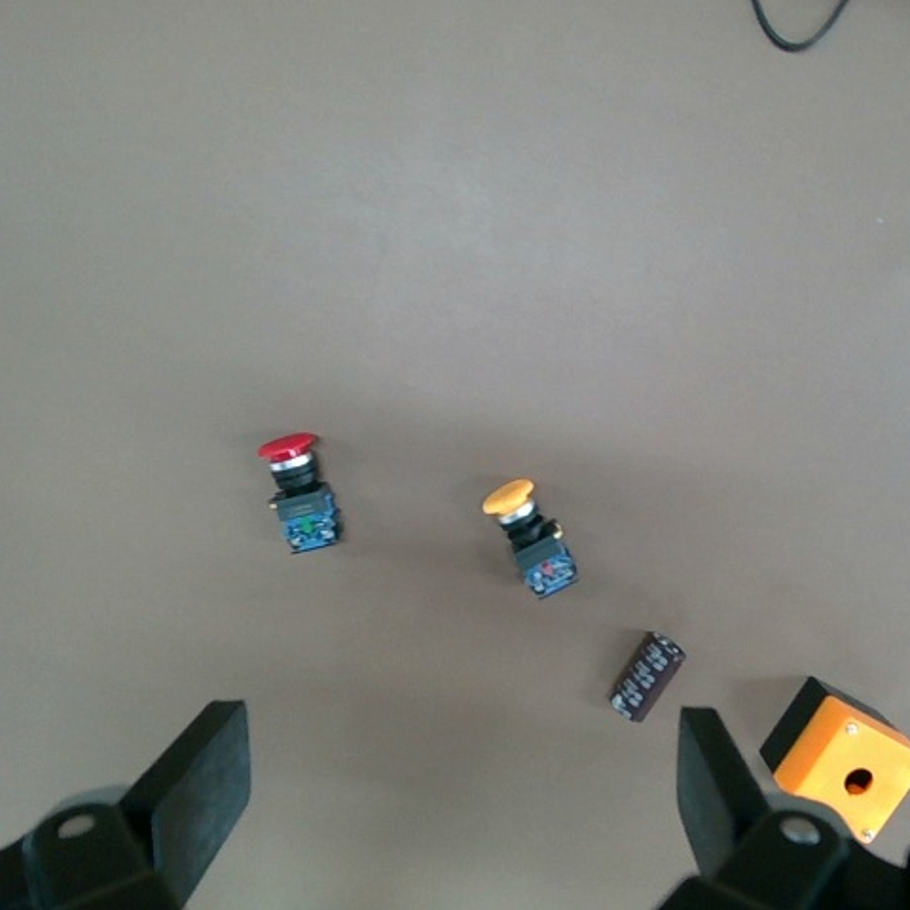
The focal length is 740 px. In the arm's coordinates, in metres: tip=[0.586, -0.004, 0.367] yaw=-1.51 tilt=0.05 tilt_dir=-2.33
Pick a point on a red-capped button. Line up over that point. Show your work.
Red-capped button: at (279, 450)
Where the gripper would land: (481, 464)
Offset right in the image ≈ -0.133 m
Offset up in the image ≈ 0.017 m
Image right, in the arm's axes = (cos(yaw), sin(yaw)) = (cos(-1.51), sin(-1.51)) = (0.061, -0.998)
Image up, in the arm's axes = (-sin(yaw), cos(yaw)) = (0.998, 0.061)
Move = offset right × image right + offset up × image up = -0.133 × (0.061, -0.998) + 0.017 × (0.998, 0.061) = (0.009, 0.134) m
Goal = tip + move = (0.586, -0.004) + (0.009, 0.134) = (0.595, 0.130) m
Distance to move = √(0.009² + 0.134²) = 0.134 m
Lined up to begin with (within 0.02 m)? 0.134 ≥ 0.02, so no
